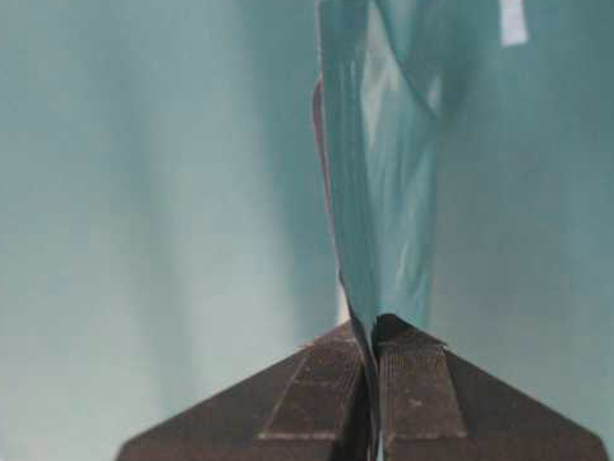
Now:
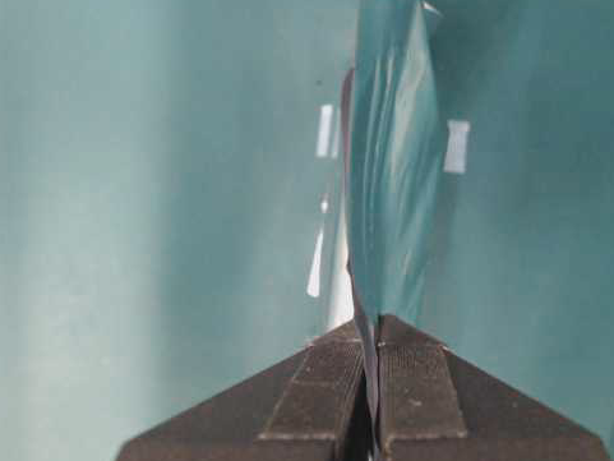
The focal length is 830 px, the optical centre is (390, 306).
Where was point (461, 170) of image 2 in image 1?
[522, 40]
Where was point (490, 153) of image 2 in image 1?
[547, 23]
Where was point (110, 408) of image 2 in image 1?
[257, 330]
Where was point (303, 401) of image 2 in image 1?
on the gripper
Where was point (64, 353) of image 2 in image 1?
[209, 286]
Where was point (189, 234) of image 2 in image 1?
[289, 159]
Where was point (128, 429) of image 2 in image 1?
[276, 347]
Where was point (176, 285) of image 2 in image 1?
[289, 208]
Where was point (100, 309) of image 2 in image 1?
[230, 242]
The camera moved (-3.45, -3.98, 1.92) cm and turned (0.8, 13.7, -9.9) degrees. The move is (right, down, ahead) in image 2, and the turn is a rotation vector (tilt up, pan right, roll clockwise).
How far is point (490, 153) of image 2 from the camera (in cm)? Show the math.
In image 1: (547, 23)
Lens distortion: small
With the camera's turn undone = (547, 23) rotated by (-0.8, -13.7, 9.9) degrees = (391, 56)
Parallax in x = 391 - 490 = -99 px
Pixels from centre = 391 - 390 = 1 px
Depth = (focal length * move right - pixels from centre * move ahead) / parallax = (830 * (-3.45) - 1 * 1.92) / (-99) = (-2863.5 - 1.92) / (-99) = -2865.42 / (-99) = 28.9 cm
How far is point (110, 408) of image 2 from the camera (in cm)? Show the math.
In image 1: (257, 330)
Lens distortion: small
With the camera's turn undone = (257, 330) rotated by (-0.8, -13.7, 9.9) degrees = (39, 301)
Parallax in y = 301 - 408 = -107 px
Pixels from centre = 301 - 306 = -5 px
Depth = (focal length * move down - pixels from centre * move ahead) / parallax = (830 * (-3.98) - (-5) * 1.92) / (-107) = (-3303.4 - (-9.6)) / (-107) = -3293.8 / (-107) = 30.8 cm
